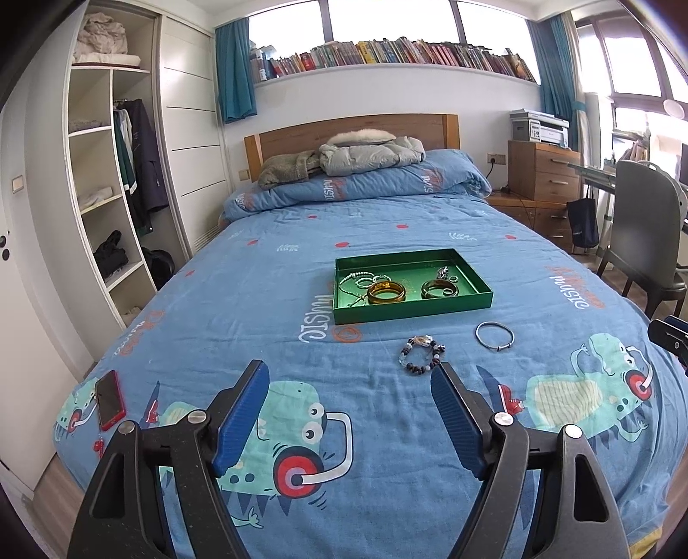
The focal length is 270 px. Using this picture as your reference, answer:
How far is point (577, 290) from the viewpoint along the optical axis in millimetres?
454

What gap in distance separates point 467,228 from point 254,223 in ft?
3.20

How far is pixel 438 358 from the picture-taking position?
1.197 feet

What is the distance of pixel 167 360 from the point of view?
43.3 cm

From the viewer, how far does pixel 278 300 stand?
1.847 ft

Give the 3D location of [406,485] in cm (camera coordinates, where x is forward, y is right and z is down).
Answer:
(22.6, 6.1, 20.7)

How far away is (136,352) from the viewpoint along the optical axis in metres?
0.47

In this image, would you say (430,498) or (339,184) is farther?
(339,184)

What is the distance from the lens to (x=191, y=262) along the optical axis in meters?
0.92

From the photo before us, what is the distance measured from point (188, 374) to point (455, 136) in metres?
2.01

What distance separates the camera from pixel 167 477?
0.23 metres

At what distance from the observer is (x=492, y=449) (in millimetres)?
62

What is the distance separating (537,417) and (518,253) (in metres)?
0.55

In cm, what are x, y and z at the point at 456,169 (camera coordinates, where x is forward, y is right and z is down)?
(130.5, 60.3, -70.4)

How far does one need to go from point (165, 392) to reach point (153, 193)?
1237 mm

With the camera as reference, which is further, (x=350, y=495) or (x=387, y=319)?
(x=387, y=319)

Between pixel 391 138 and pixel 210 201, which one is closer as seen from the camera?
pixel 391 138

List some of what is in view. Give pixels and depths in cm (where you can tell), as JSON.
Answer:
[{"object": "bed", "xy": [301, 275], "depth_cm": 65.6}, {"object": "shallow green tray", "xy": [413, 308], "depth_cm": 45.2}, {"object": "darker bangle", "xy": [439, 289]}, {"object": "wardrobe", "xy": [108, 185]}, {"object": "plain silver bangle", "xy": [495, 336]}, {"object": "red phone", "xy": [110, 400]}]
